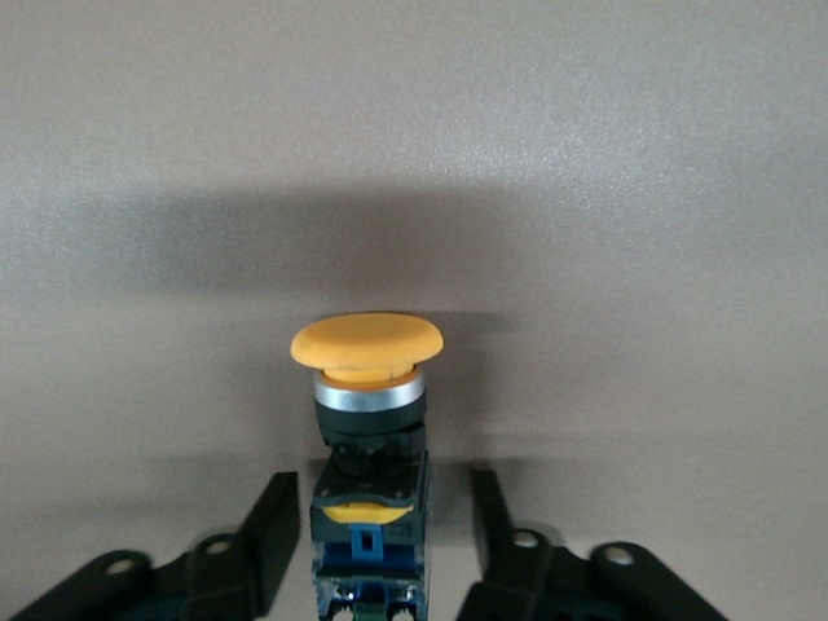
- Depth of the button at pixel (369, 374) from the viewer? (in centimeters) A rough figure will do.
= 13
